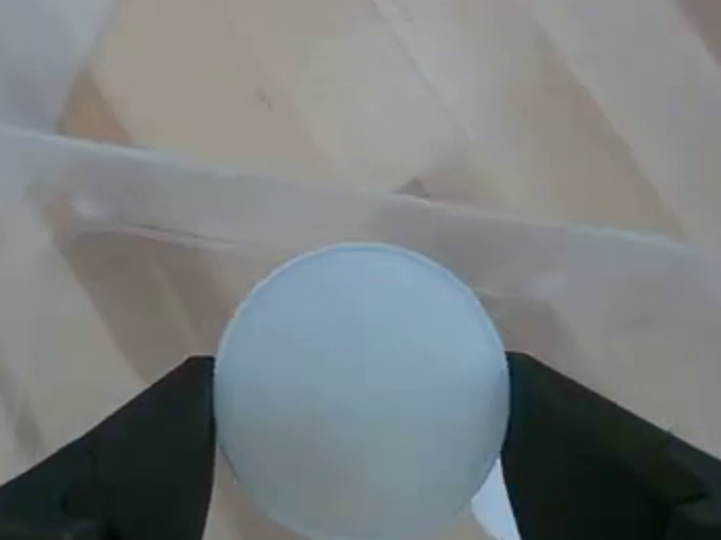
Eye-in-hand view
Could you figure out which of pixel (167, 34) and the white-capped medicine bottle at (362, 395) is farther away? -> Pixel (167, 34)
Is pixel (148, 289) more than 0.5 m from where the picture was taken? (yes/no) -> No
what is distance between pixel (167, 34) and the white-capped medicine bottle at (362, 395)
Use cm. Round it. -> 17 cm
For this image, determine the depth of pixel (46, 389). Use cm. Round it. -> 21 cm
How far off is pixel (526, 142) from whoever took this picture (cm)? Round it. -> 24 cm
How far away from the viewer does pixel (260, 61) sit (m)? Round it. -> 0.23 m
